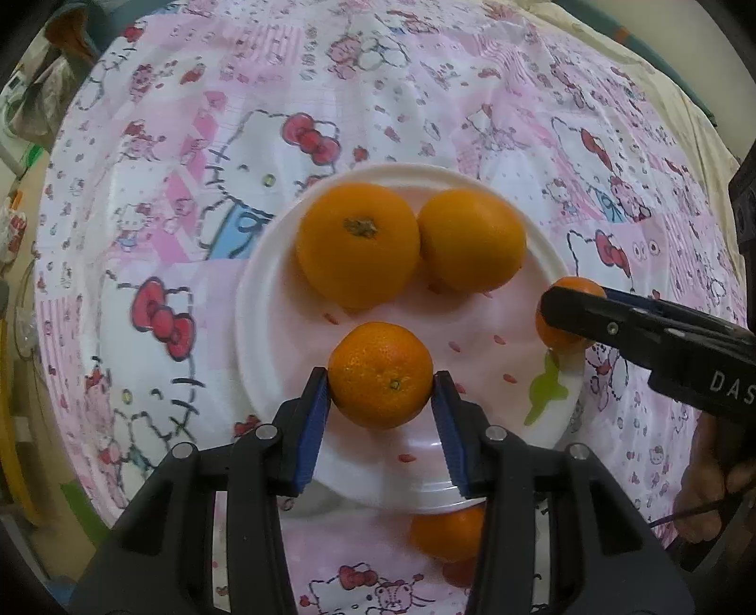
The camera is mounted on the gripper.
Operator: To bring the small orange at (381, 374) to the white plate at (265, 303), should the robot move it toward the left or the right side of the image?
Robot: left
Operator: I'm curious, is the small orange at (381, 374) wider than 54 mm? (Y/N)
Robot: N.
